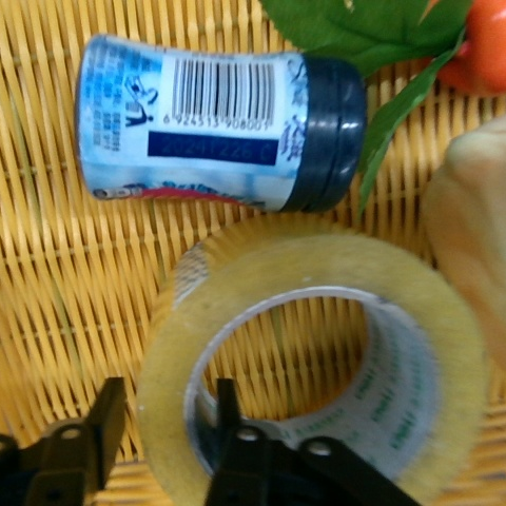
Q1. In a Cartesian frame with y pointing up over the image, would subtracting the y of the small blue-labelled bottle near [215, 121] from the y of the toy carrot give a negative or positive number?
(A) negative
(B) positive
A1. B

Q2. Is it wrong to say the green leaf isn't to the left of the toy carrot?
(A) yes
(B) no
A2. A

Q3. If a vertical line is drawn on the image halfway between the toy carrot and the green leaf, is the green leaf to its right or left?
(A) right
(B) left
A3. B

